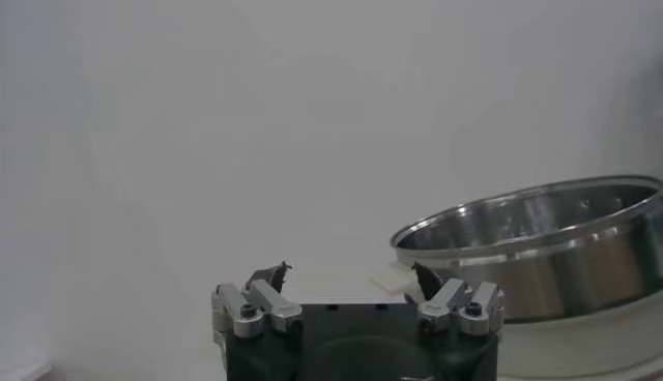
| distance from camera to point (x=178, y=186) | 26 inches |
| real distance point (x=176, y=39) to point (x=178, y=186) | 11 inches |
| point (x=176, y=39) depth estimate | 25 inches |
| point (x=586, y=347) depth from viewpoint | 11 inches |
